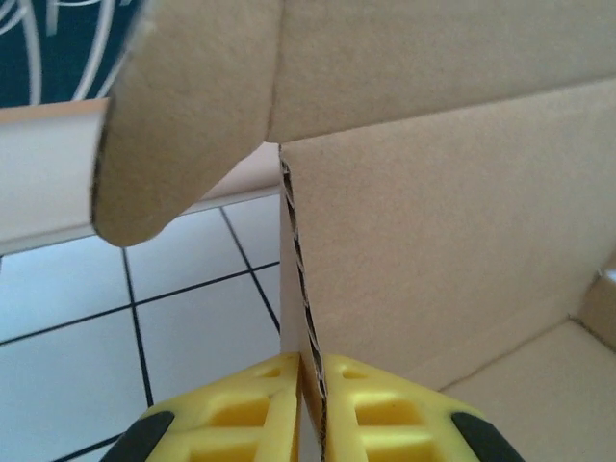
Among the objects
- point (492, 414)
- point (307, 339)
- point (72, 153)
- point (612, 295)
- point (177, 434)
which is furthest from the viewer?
point (72, 153)

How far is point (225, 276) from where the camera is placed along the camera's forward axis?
33.3 centimetres

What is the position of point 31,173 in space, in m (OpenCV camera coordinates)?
(-0.248, -0.054, 0.340)

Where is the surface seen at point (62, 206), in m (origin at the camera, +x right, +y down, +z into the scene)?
(-0.238, -0.026, 0.368)

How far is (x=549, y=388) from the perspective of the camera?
0.870 feet

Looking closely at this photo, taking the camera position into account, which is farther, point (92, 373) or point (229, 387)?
point (92, 373)

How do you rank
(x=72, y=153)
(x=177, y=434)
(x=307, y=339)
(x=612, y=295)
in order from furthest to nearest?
(x=72, y=153) → (x=612, y=295) → (x=307, y=339) → (x=177, y=434)

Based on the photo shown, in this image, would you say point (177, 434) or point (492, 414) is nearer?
point (177, 434)

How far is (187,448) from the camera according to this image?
56 millimetres

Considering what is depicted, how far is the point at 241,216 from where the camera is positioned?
0.395 meters

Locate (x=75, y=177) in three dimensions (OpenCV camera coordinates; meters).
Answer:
(-0.219, -0.053, 0.359)

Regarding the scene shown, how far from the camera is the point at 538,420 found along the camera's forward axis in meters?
0.251

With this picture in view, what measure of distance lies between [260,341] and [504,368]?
180 mm

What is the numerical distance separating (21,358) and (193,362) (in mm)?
120

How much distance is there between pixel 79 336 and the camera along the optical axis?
11.03 inches

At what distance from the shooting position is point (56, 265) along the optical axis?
0.331 metres

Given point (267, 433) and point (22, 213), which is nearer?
point (267, 433)

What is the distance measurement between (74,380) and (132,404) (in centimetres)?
4.6

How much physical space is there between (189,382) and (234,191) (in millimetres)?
229

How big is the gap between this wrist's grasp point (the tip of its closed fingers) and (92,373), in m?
0.231

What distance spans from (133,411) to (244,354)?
0.080 metres

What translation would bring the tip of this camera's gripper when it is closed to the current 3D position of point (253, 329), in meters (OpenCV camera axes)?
(-0.042, 0.040, 0.201)

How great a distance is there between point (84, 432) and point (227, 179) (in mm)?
273

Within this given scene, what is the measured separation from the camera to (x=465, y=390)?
0.261m

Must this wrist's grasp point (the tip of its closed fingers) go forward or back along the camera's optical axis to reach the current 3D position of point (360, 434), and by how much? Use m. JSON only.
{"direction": "back", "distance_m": 0.035}

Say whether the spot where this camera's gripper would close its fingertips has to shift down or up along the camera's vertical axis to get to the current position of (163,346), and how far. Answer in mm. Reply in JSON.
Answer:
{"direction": "down", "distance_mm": 49}

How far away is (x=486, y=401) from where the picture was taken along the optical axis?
25.7 cm
